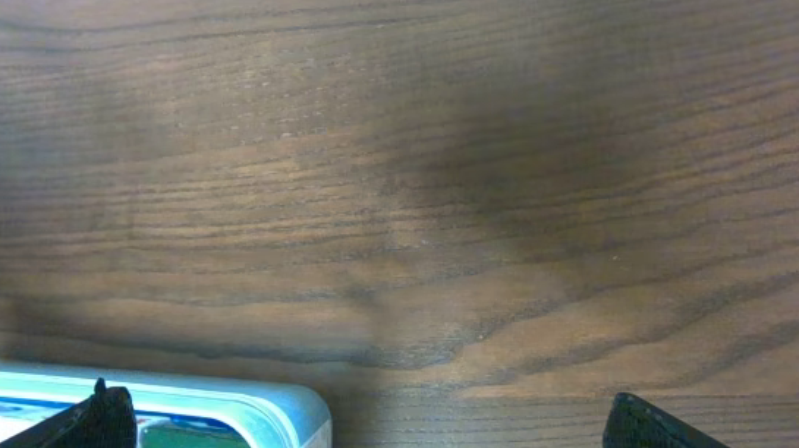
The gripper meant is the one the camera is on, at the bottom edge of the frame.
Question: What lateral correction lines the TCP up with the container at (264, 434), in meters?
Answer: Left: 0.036 meters

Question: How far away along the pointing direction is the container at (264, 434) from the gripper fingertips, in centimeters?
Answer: About 5.2 centimeters

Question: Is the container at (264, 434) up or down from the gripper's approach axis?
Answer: Down

